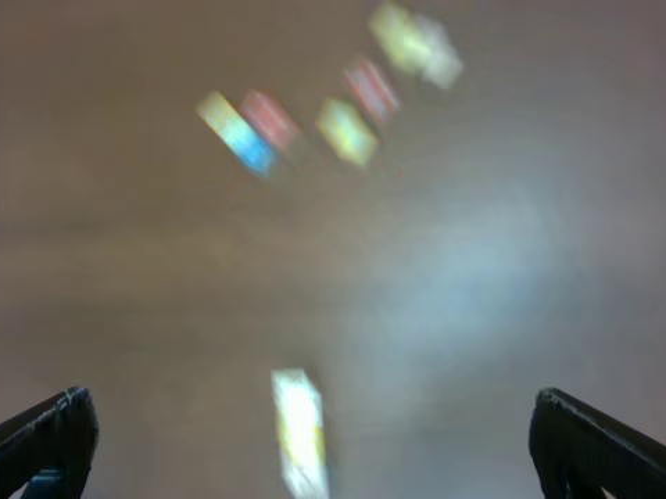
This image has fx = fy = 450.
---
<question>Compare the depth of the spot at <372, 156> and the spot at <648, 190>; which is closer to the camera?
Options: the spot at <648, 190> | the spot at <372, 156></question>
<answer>the spot at <648, 190></answer>
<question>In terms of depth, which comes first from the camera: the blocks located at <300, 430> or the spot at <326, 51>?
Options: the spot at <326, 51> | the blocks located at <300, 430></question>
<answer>the blocks located at <300, 430></answer>
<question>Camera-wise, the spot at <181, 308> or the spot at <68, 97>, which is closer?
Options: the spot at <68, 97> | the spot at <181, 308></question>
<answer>the spot at <181, 308></answer>
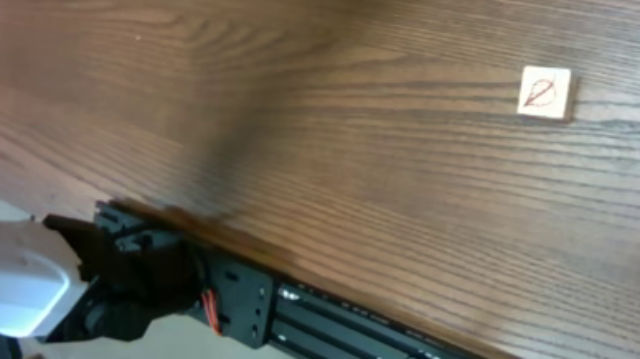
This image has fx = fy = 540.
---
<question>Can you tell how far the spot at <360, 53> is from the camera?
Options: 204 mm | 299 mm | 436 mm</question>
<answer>436 mm</answer>
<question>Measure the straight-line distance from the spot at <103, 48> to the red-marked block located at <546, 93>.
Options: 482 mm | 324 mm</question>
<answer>482 mm</answer>
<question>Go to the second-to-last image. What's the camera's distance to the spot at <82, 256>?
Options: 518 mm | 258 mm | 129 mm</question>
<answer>518 mm</answer>
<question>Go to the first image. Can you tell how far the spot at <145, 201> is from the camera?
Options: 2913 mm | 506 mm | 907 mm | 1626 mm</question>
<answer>506 mm</answer>
